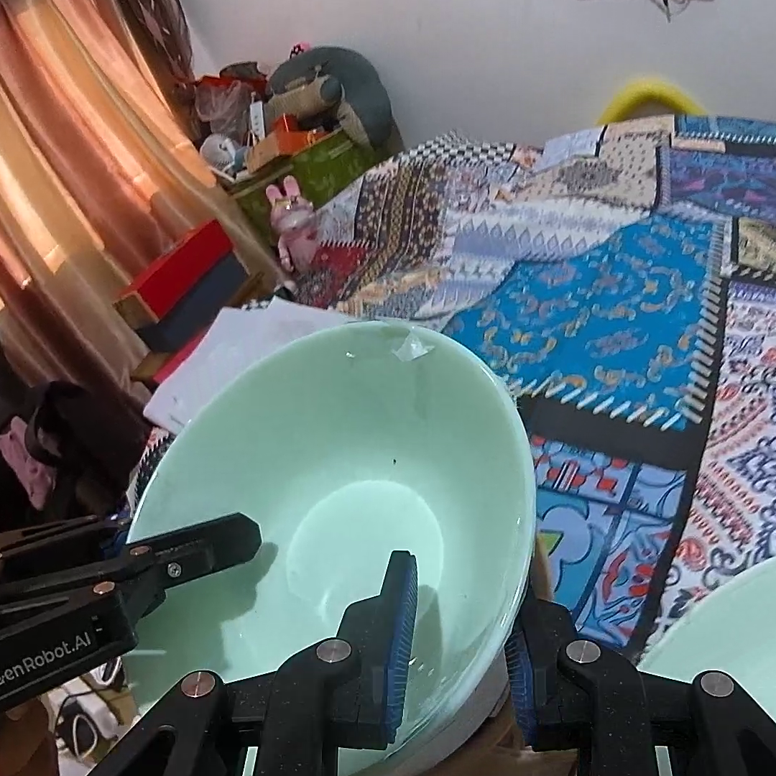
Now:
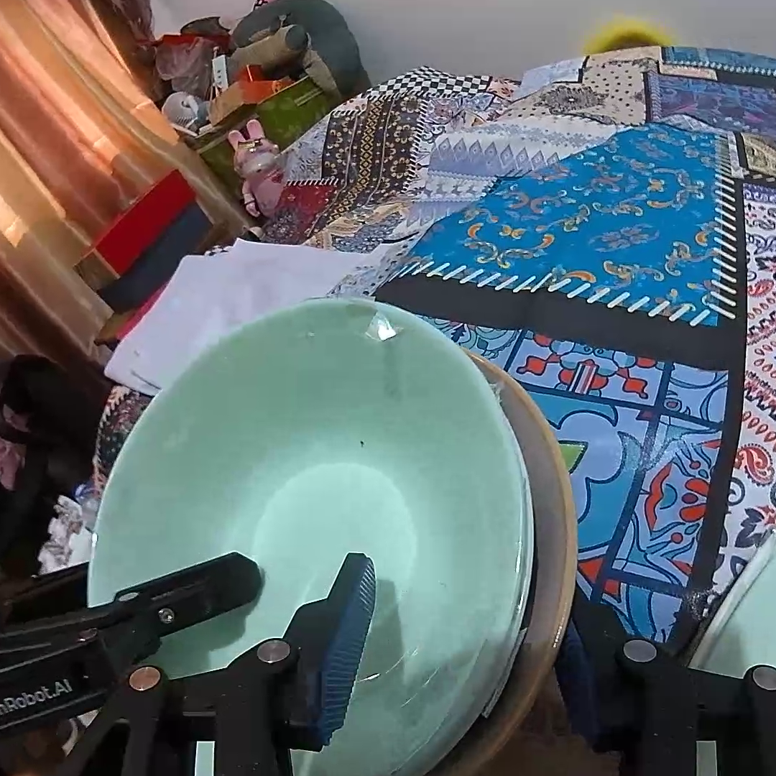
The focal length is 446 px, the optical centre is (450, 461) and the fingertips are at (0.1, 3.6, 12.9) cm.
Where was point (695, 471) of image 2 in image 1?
[645, 557]
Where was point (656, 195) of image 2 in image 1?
[649, 297]
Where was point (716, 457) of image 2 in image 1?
[663, 546]
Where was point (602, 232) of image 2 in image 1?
[597, 337]
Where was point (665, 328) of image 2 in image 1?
[639, 432]
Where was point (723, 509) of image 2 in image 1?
[662, 588]
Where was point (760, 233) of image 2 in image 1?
[738, 334]
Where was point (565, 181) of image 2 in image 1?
[571, 283]
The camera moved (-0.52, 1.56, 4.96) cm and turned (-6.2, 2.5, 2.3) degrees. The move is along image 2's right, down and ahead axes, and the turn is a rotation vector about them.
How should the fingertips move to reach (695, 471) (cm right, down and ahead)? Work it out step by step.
In image 1: (645, 557)
Lens distortion: too large to triangulate
Depth ≈ 13.5 cm
Right of the camera ≈ 8.3 cm
Down from the camera ≈ 0.4 cm
Offset = (right, down, depth) − fingertips = (8.3, 0.4, 13.5) − (0.1, 3.6, 12.9) = (8.2, -3.2, 0.6) cm
Would closing now pinch that exact spot? no
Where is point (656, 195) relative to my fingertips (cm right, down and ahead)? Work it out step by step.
In image 1: (649, 297)
Lens distortion: too large to triangulate
Depth ≈ 22.2 cm
Right of the camera ≈ 13.0 cm
Down from the camera ≈ -16.8 cm
Offset = (right, down, depth) − fingertips = (13.0, -16.8, 22.2) − (0.1, 3.6, 12.9) = (12.9, -20.4, 9.3) cm
Would closing now pinch that exact spot? no
